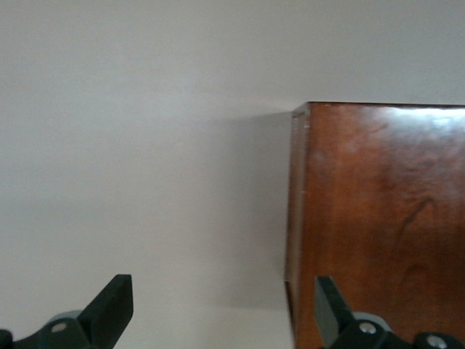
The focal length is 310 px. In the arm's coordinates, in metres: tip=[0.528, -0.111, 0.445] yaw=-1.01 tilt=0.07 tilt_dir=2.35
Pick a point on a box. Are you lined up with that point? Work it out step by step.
Box: pixel (393, 228)
Spot straight below the gripper: (254, 182)
Error right in the image ≈ 0.183 m
Error up in the image ≈ -0.034 m
Image right, in the arm's axes = (cos(yaw), sin(yaw)) = (cos(-1.01), sin(-1.01)) = (0.532, -0.847)
Image up, in the arm's axes = (-sin(yaw), cos(yaw)) = (0.847, 0.532)
Move = error right · image right + error up · image up = 0.183 · (0.532, -0.847) + (-0.034) · (0.847, 0.532) = (0.069, -0.173) m
Target = tip + move = (0.528, -0.111) + (0.069, -0.173) = (0.597, -0.284) m
Distance to move = √(0.069² + (-0.173)²) = 0.186 m
Lined up (within 0.02 m)? 0.186 ≥ 0.02, so no
